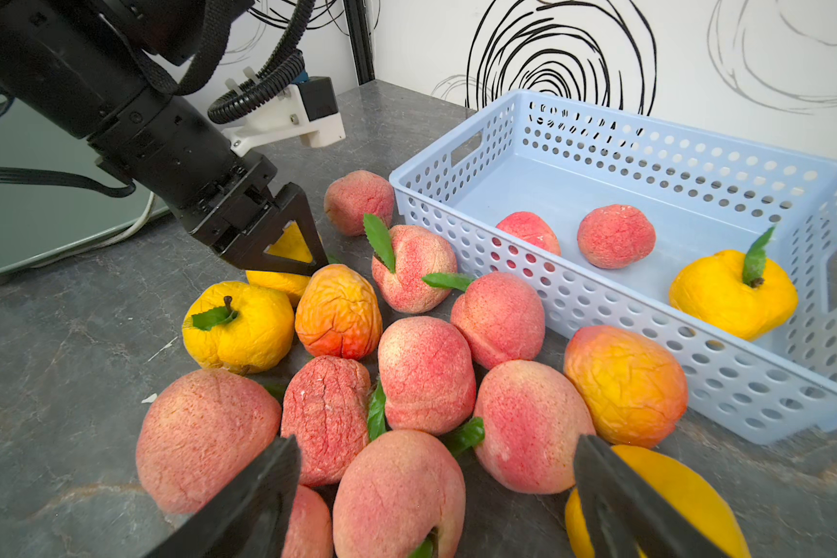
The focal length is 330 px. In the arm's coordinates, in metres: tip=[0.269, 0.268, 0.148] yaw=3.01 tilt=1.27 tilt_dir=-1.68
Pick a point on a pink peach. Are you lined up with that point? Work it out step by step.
Pink peach: at (425, 357)
Where the gripper would land if lowered straight down: (449, 519)
Error right in the picture ≈ -0.012 m
Error up in the picture ≈ 0.071 m
Picture right, in the arm's axes = (cos(yaw), sin(yaw)) = (cos(3.01), sin(3.01)) = (-0.991, 0.131)
Picture up, in the arm's axes = (-sin(yaw), cos(yaw)) = (-0.131, -0.991)
Move = error right · picture right + error up · picture up = -0.012 · (-0.991, 0.131) + 0.071 · (-0.131, -0.991) = (0.003, -0.072) m
Target = tip + move = (0.269, 0.268) + (0.003, -0.072) = (0.272, 0.196) m
Distance to move = √(0.003² + (-0.072)²) = 0.072 m
Lined up (within 0.02 m)? 0.072 ≥ 0.02, so no
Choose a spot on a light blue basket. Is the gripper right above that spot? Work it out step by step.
Light blue basket: at (551, 156)
Where the gripper would land if lowered straight down: (449, 519)
Error right in the picture ≈ 0.146 m
Error up in the picture ≈ 0.384 m
Picture right, in the arm's axes = (cos(yaw), sin(yaw)) = (cos(3.01), sin(3.01)) = (-0.991, 0.131)
Picture up, in the arm's axes = (-sin(yaw), cos(yaw)) = (-0.131, -0.991)
Move = error right · picture right + error up · picture up = 0.146 · (-0.991, 0.131) + 0.384 · (-0.131, -0.991) = (-0.195, -0.361) m
Target = tip + move = (0.269, 0.268) + (-0.195, -0.361) = (0.074, -0.093) m
Distance to move = √((-0.195)² + (-0.361)²) = 0.410 m
Lined up (within 0.02 m)? 0.410 ≥ 0.02, so no
